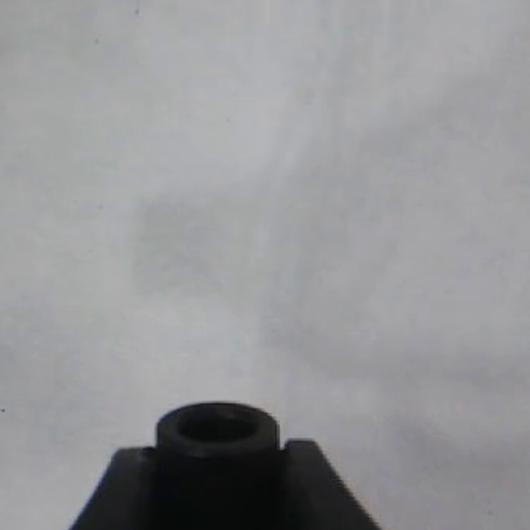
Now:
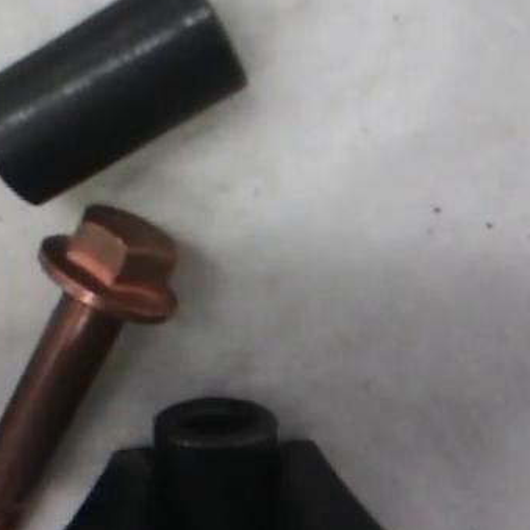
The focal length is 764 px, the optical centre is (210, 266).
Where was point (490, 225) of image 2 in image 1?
out of view
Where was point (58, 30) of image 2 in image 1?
out of view
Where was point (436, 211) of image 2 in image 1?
out of view
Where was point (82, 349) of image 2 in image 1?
out of view
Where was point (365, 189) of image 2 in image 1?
out of view
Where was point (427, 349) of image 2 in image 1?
out of view
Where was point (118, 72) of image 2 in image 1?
out of view
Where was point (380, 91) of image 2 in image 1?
out of view
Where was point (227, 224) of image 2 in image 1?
out of view
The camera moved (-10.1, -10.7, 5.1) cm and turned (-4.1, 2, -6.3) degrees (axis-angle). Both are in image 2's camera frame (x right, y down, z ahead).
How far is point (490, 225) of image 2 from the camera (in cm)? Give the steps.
In image 1: out of view, so can't triangulate
Estimated depth ≈ 10.4 cm
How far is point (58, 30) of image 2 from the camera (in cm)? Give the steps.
In image 1: out of view, so can't triangulate
Estimated depth ≈ 9.9 cm
